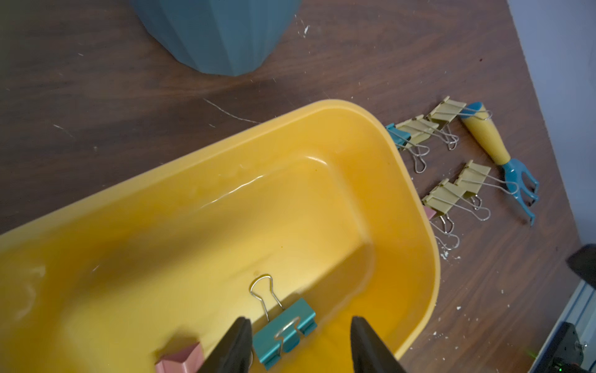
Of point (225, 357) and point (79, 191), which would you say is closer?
point (225, 357)

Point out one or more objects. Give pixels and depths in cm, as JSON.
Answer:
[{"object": "storage box", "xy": [419, 232], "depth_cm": 16.7}, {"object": "pink clip", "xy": [180, 360], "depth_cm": 13.7}, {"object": "teal clip", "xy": [283, 333], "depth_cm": 15.8}]

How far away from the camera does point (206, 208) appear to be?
0.158 meters

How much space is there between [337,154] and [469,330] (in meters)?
0.281

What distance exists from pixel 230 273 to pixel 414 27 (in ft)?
1.156

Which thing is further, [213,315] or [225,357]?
[213,315]

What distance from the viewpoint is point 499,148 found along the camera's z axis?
11.64 inches

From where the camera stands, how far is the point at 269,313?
0.170 meters

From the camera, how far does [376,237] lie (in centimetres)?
20.7

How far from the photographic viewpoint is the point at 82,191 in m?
0.134

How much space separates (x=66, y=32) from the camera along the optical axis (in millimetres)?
137

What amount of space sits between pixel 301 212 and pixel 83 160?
15.7cm

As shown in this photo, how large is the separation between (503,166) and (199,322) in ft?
1.434

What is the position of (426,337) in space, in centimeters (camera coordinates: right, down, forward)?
(14.9, 14.6, 24.1)

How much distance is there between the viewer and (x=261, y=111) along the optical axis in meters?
0.184

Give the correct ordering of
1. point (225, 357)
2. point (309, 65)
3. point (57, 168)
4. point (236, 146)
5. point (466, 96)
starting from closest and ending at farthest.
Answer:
1. point (225, 357)
2. point (236, 146)
3. point (57, 168)
4. point (309, 65)
5. point (466, 96)

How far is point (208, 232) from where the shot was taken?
0.158 metres

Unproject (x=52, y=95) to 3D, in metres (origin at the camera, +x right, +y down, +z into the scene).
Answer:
(-0.156, -0.064, 0.133)
